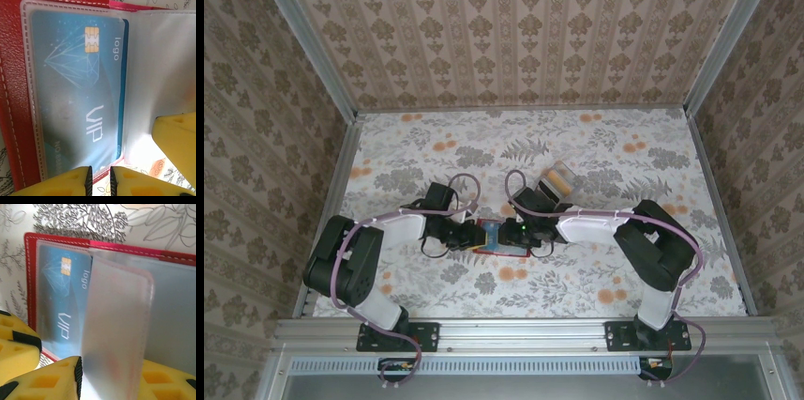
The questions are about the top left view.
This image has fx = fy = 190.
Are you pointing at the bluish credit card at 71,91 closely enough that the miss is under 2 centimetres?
No

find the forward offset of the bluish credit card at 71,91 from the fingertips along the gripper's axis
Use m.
0.009 metres

